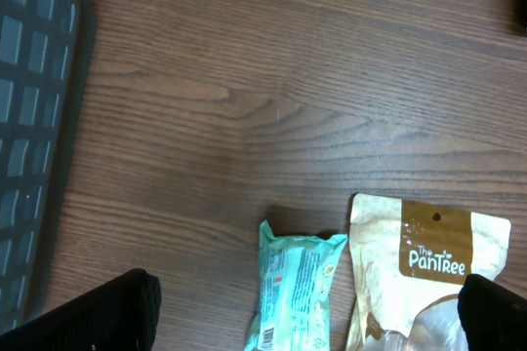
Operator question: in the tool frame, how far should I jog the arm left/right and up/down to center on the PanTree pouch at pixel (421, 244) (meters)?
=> 0.100 m right / 0.101 m down.
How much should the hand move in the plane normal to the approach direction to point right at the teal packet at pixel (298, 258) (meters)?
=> 0.007 m left / 0.108 m down.
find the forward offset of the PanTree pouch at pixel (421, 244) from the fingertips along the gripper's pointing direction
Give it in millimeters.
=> 150 mm.
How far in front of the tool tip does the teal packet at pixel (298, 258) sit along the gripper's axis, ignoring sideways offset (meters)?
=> 0.138 m.
